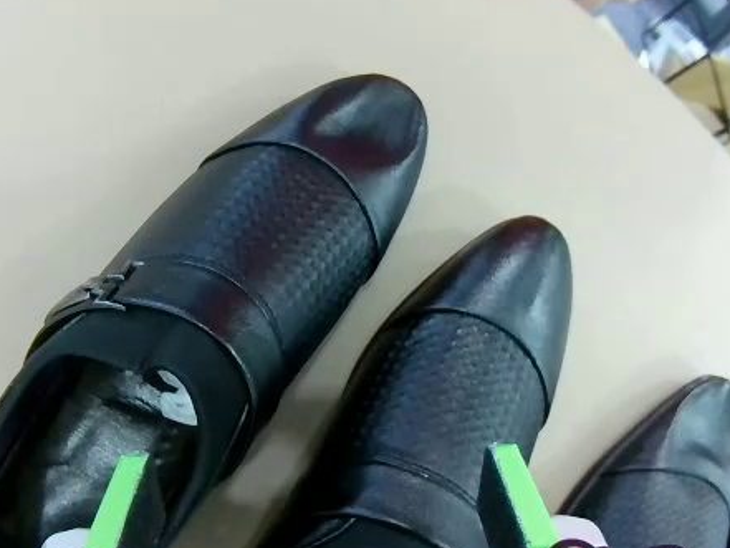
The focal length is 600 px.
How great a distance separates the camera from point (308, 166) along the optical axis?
0.740 ft

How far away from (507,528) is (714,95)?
1.41 metres

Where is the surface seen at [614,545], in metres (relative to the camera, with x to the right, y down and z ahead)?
(0.114, 0.119, 0.234)

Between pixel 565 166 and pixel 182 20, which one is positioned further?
pixel 565 166

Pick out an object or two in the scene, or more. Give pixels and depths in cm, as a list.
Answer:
- small metal buckle (105,288): 17.4 cm
- shoes (280,237): 20.5 cm

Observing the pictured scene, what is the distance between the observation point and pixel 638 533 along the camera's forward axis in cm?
23.5

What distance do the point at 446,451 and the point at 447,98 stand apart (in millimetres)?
184

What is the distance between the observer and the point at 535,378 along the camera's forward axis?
235mm

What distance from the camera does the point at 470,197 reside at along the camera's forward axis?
294mm

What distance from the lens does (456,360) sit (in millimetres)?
224

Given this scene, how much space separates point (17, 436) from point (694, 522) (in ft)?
0.93

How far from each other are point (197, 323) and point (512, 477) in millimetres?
99

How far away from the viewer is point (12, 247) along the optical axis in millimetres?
236

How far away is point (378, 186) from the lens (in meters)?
0.24

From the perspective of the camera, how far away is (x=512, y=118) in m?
0.31

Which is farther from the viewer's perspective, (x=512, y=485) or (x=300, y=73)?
(x=300, y=73)

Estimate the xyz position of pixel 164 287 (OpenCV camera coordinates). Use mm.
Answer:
(-61, 4, 176)

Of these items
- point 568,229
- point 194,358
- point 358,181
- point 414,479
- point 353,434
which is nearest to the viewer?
point 194,358
